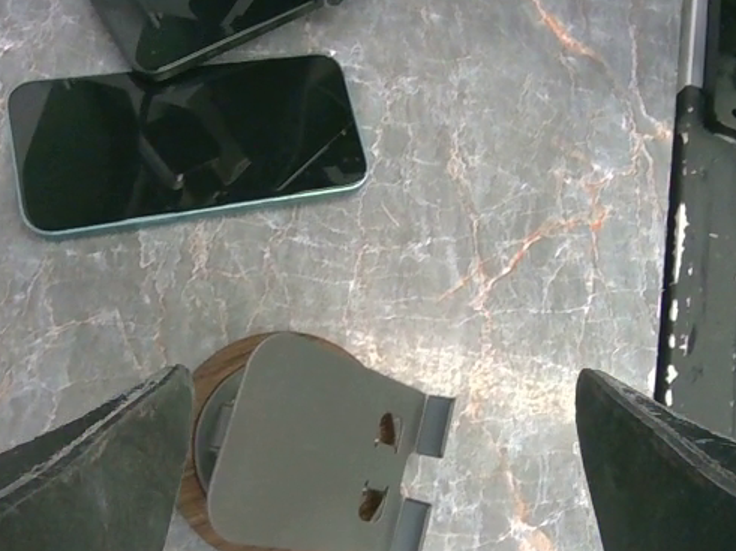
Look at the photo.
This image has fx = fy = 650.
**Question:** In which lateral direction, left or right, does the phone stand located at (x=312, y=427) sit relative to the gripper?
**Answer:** Left

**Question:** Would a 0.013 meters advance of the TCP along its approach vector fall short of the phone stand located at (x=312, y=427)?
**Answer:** Yes

